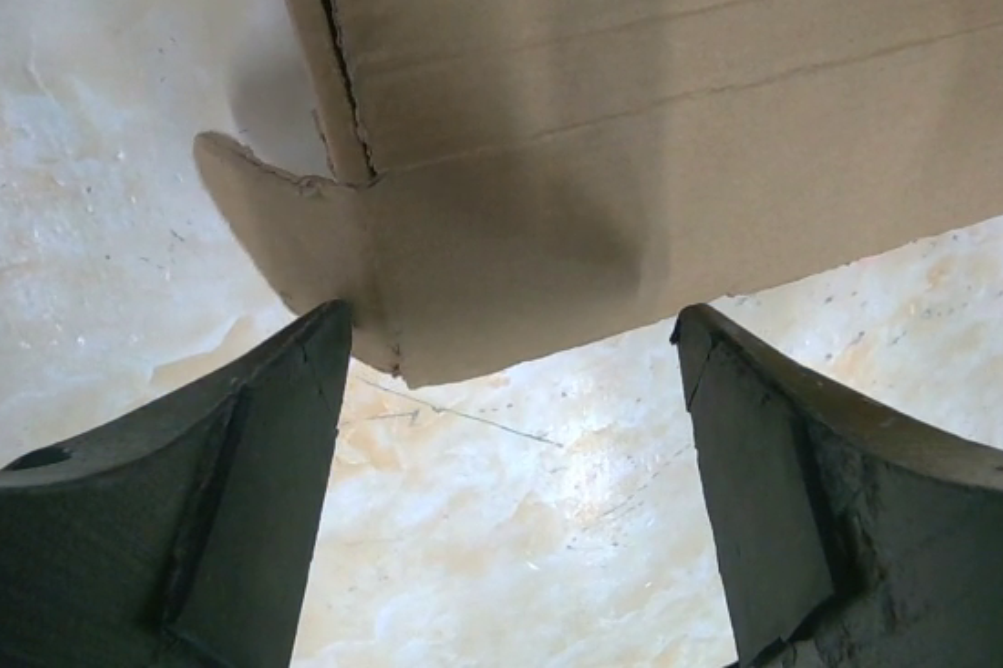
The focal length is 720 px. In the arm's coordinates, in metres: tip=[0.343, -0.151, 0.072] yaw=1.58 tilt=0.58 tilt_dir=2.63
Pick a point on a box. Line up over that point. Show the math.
Box: at (661, 52)
Spot straight below the gripper: (522, 322)
Gap right in the picture ≈ 0.026 m
Gap up in the picture ≈ 0.055 m
Picture right, in the arm's axes = (cos(yaw), sin(yaw)) = (cos(1.58), sin(1.58)) = (-0.009, 1.000)
Picture up, in the arm's axes = (-sin(yaw), cos(yaw)) = (-1.000, -0.009)
Move = gap right * picture right + gap up * picture up = 0.026 * (-0.009, 1.000) + 0.055 * (-1.000, -0.009) = (-0.055, 0.026) m
New position = tip + move = (0.343, -0.151) + (-0.055, 0.026) = (0.288, -0.125) m
Distance to move = sqrt((-0.055)^2 + 0.026^2) = 0.061 m
Lined up before moving (within 0.02 m)? 0.061 >= 0.02, so no
